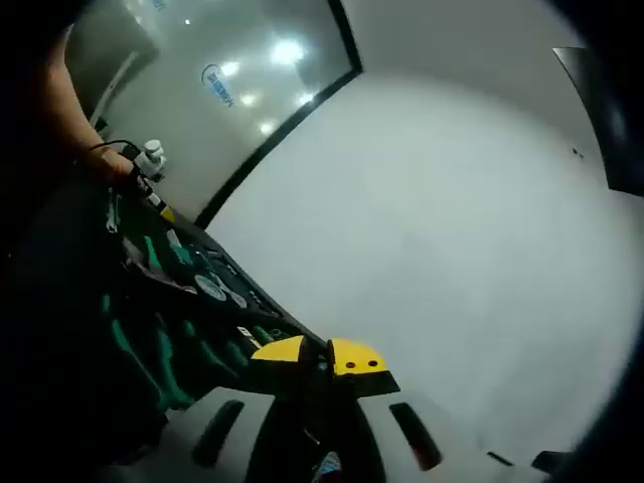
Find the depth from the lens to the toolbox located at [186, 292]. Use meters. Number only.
0.198
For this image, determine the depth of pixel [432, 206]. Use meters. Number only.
0.655
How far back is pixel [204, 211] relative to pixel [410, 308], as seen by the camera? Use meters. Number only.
0.415
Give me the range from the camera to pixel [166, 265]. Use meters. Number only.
0.212
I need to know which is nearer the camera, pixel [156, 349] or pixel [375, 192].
pixel [156, 349]
